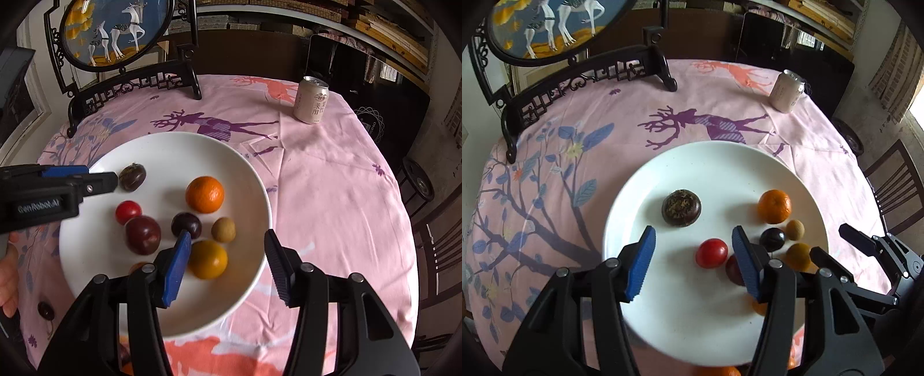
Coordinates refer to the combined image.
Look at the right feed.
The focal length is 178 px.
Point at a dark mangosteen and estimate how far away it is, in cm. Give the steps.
Position in the image: (682, 207)
Edge pixels: (661, 208), (701, 208)
Size in pixels = 701 - 661 = 40 px
Actual size ≈ 4.1 cm
Distance = focal length * actual size / size in pixels = 178 * 4.1 / 40 = 18.2 cm
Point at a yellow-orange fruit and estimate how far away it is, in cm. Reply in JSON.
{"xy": [798, 256], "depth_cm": 15.4}
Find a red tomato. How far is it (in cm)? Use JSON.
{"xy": [711, 253], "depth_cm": 15.5}
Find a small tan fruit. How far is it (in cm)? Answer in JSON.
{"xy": [795, 229], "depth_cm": 18.0}
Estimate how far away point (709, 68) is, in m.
0.414
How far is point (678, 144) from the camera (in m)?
0.252
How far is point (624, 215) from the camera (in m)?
0.168
